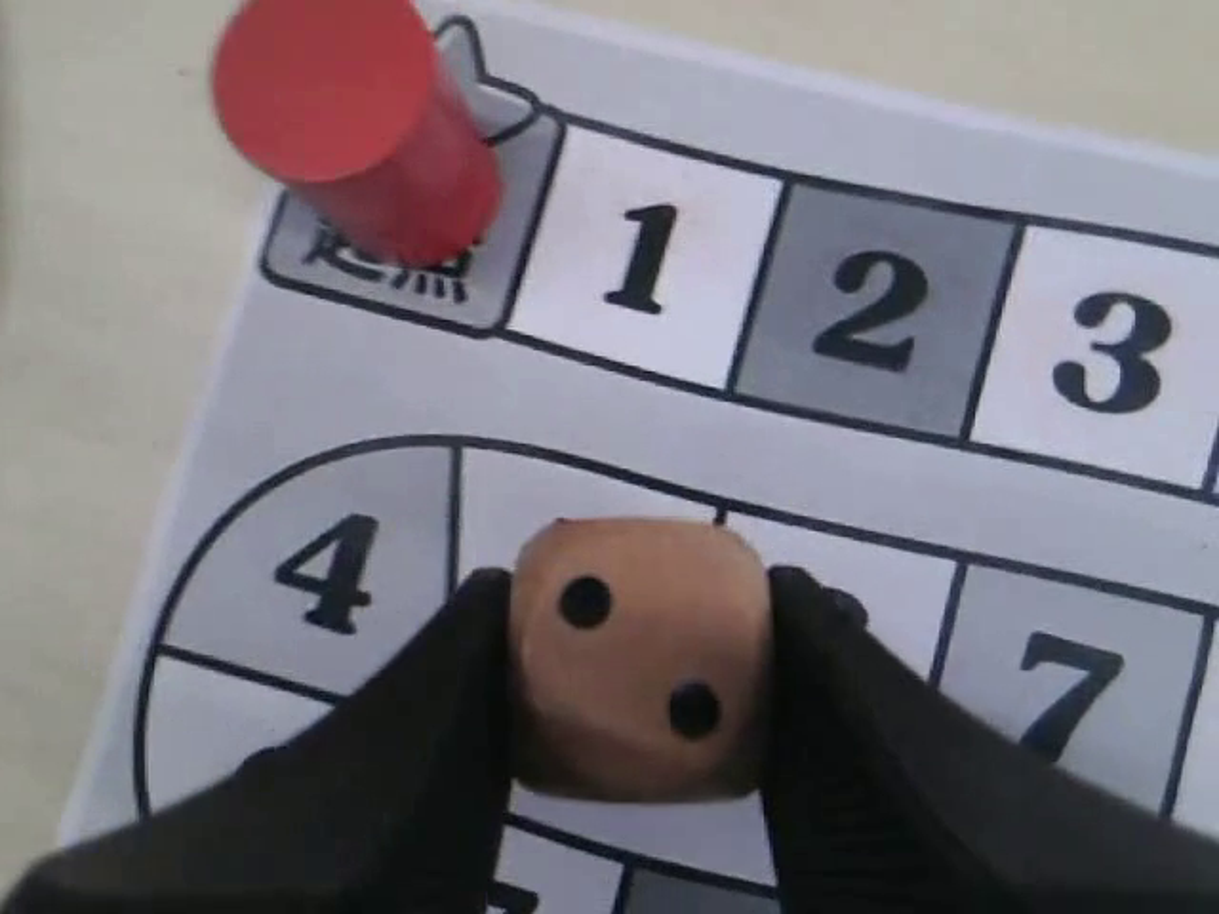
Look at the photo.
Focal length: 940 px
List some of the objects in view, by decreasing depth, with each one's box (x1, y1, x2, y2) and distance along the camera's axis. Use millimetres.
1. paper board game sheet: [63, 2, 1219, 914], 183 mm
2. red cylinder: [213, 0, 503, 267], 139 mm

